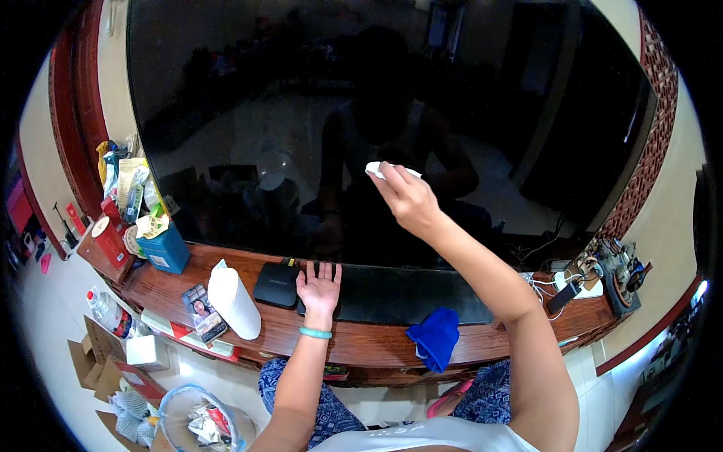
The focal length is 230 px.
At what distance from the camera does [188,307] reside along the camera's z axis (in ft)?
1.44

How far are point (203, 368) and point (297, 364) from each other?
0.68 meters

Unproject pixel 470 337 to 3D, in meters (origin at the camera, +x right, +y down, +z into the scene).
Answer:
(0.280, 0.283, 0.478)

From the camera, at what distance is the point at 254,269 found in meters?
0.57

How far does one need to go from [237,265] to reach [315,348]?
33.7cm

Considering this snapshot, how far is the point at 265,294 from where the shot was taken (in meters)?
0.51

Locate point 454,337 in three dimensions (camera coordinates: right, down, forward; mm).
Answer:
(219, 260, 451)

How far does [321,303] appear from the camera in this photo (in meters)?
0.44

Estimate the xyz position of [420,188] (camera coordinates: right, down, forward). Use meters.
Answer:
(0.087, -0.049, 0.315)

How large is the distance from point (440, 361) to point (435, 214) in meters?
0.33

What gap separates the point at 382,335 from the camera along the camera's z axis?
476 mm

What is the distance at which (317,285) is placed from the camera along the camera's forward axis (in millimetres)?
499

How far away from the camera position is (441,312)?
498mm

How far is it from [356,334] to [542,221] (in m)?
0.84

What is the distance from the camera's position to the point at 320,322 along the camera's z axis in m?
0.42

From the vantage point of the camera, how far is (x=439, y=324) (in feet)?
1.55

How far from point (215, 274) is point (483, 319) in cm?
62.3
